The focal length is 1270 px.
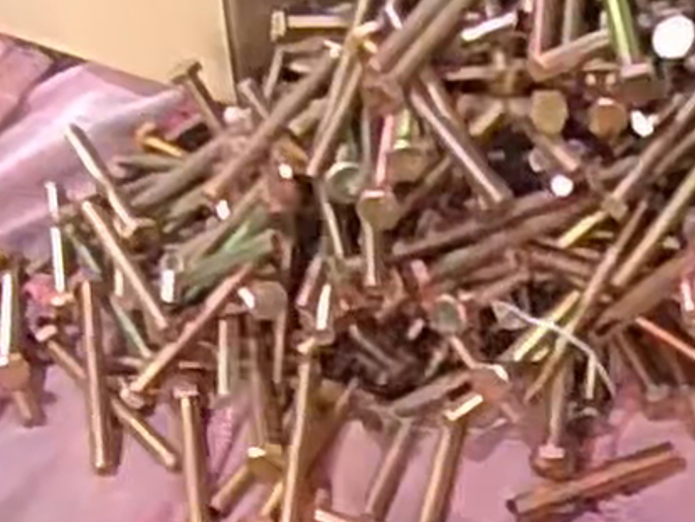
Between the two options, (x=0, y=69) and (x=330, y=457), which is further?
(x=0, y=69)

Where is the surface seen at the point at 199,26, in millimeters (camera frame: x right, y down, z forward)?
(-76, -119, 663)

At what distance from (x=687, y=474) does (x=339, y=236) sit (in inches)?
7.17

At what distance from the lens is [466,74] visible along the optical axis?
0.553 metres

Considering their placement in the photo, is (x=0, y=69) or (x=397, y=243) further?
(x=0, y=69)

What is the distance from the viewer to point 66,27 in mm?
756

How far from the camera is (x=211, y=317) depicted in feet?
1.837

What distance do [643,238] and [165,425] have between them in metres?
0.221

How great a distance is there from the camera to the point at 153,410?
22.41 inches

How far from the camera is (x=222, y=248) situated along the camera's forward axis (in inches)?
22.46

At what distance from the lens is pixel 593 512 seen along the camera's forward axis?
53.0 centimetres

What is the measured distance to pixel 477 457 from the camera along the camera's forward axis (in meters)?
0.555

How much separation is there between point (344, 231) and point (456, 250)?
49 mm

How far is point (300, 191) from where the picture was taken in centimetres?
55.7

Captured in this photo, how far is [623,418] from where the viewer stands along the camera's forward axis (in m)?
0.573

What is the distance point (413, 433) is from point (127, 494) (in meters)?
0.129

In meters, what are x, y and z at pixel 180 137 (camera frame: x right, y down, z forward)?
(-0.090, -0.066, 0.696)

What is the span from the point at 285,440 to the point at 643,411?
164 mm

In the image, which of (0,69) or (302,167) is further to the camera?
(0,69)

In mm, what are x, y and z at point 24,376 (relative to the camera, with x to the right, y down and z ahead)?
(-149, 53, 581)

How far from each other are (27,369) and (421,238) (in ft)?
0.634
